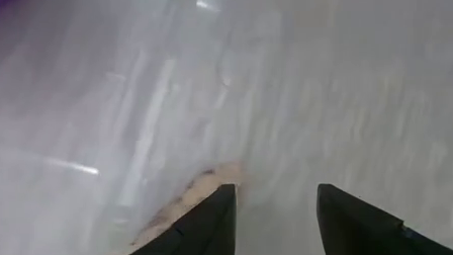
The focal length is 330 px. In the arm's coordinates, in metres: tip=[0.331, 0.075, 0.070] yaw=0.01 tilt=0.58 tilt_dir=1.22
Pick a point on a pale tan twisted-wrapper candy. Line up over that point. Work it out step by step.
Pale tan twisted-wrapper candy: at (187, 197)
Where the gripper would land: (238, 207)
Gap right in the image: about -0.027 m
Gap up in the image: about 0.005 m
Image right, in the arm's axes = (cos(yaw), sin(yaw)) = (cos(0.01), sin(0.01)) = (1.000, 0.010)
Image up, in the arm's axes = (-sin(yaw), cos(yaw)) = (-0.010, 1.000)
Move = gap right * image right + gap up * image up = -0.027 * (1.000, 0.010) + 0.005 * (-0.010, 1.000) = (-0.027, 0.005) m
Target = tip + move = (0.331, 0.075) + (-0.027, 0.005) = (0.304, 0.080) m
Length of the move = sqrt((-0.027)^2 + 0.005^2) = 0.027 m
Lined up before moving (within 0.02 m)? 0.027 >= 0.02, so no
